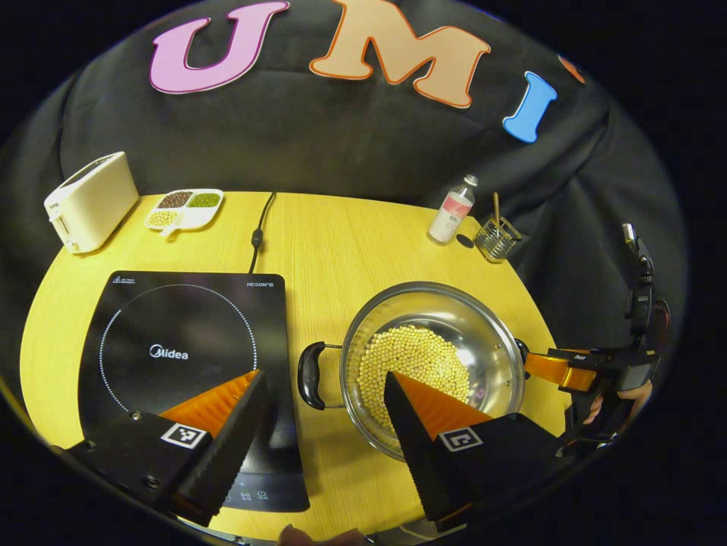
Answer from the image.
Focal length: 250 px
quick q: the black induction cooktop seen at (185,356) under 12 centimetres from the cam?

no

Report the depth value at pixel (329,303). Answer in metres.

about 0.353 metres

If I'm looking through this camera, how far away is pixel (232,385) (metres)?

about 0.111 metres

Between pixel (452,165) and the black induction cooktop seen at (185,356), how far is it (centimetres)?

about 70.3 centimetres

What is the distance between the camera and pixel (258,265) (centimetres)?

about 36.7 centimetres

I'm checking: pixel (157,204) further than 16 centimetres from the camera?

yes

